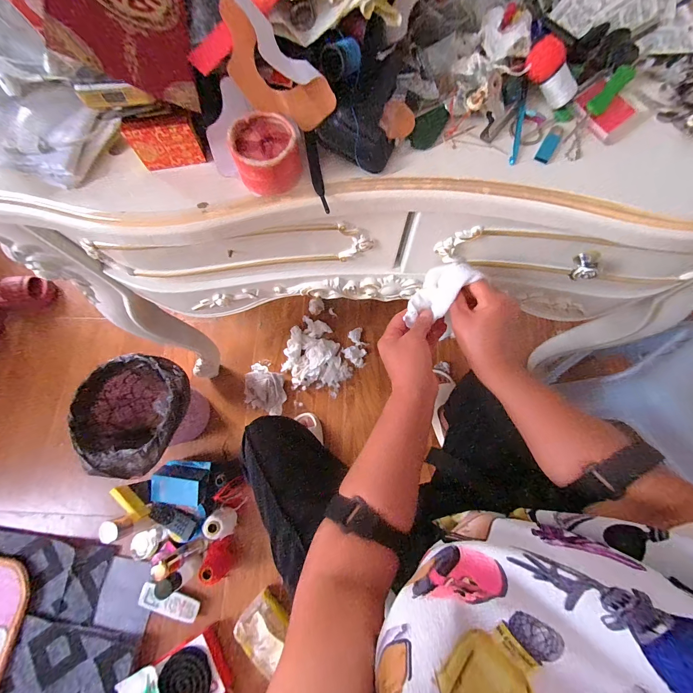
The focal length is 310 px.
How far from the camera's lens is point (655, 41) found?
0.987ft

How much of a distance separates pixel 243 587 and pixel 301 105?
1091mm

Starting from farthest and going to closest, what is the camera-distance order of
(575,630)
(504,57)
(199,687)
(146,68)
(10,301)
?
(10,301) → (199,687) → (504,57) → (146,68) → (575,630)

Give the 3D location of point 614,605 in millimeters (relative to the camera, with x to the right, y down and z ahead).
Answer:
(132, 127, 153)

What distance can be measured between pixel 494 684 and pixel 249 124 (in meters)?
0.392

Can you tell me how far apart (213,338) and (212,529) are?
56.1 centimetres

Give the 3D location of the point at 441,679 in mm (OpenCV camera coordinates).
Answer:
(45, 156, 146)

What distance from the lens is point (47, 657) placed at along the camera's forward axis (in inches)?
32.60

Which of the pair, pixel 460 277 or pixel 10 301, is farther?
pixel 10 301

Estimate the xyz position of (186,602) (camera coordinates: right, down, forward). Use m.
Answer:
(-0.419, 0.670, 0.814)

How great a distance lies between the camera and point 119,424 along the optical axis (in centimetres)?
80.4

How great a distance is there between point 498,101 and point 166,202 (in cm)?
31.0

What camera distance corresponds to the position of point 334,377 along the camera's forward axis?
0.976 meters

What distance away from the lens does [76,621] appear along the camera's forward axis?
839 millimetres

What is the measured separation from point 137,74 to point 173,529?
3.104 feet

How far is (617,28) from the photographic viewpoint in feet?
0.976

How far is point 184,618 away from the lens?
803mm

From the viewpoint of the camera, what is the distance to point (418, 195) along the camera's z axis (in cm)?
28.6

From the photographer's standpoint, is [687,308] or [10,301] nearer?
[687,308]

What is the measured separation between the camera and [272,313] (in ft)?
3.496

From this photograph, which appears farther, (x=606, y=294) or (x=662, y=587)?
(x=606, y=294)

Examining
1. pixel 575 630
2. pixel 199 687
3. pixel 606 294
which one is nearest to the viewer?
pixel 575 630

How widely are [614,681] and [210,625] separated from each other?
3.307 feet
